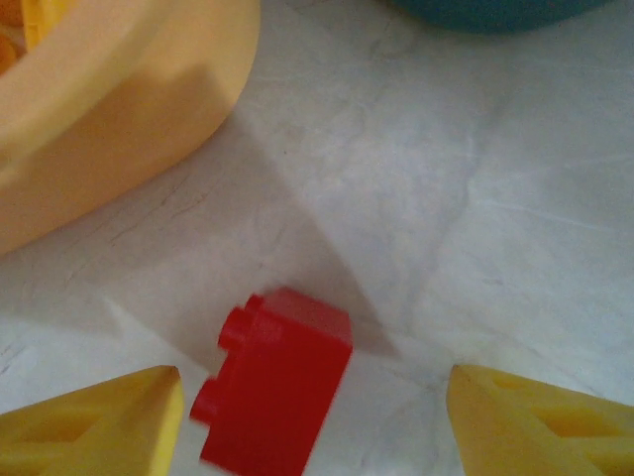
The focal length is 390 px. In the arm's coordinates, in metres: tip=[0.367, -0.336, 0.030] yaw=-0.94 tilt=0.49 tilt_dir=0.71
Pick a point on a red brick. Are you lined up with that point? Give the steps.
Red brick: pixel (276, 382)
Spot straight below the gripper: (314, 386)
Error right in the picture: about -0.006 m
Error up in the picture: about 0.008 m
Picture right, in the arm's axes = (cos(yaw), sin(yaw)) = (cos(-0.94), sin(-0.94)) = (0.590, -0.808)
Picture up, in the arm's axes = (-sin(yaw), cos(yaw)) = (0.808, 0.590)
Move = error right * picture right + error up * picture up = -0.006 * (0.590, -0.808) + 0.008 * (0.808, 0.590) = (0.003, 0.010) m
Target = tip + move = (0.367, -0.336) + (0.003, 0.010) = (0.370, -0.326) m
Distance to move = sqrt(0.003^2 + 0.010^2) = 0.010 m
Lined up (within 0.02 m)? 0.010 < 0.02, so yes
